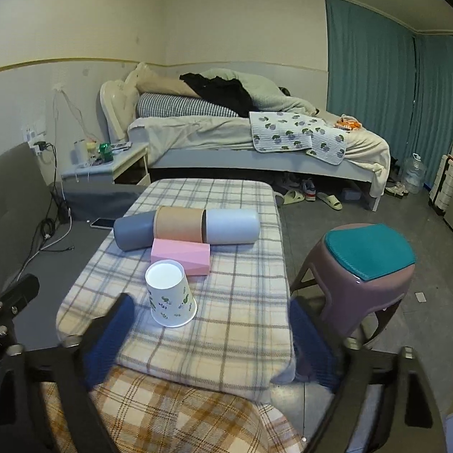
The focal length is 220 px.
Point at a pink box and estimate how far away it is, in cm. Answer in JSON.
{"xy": [191, 255], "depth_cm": 35.8}
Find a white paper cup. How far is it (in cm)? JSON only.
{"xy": [173, 305], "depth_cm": 28.3}
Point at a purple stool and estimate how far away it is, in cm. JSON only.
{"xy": [351, 297], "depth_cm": 42.9}
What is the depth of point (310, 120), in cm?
130.7
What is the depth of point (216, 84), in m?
1.438
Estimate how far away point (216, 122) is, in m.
1.345
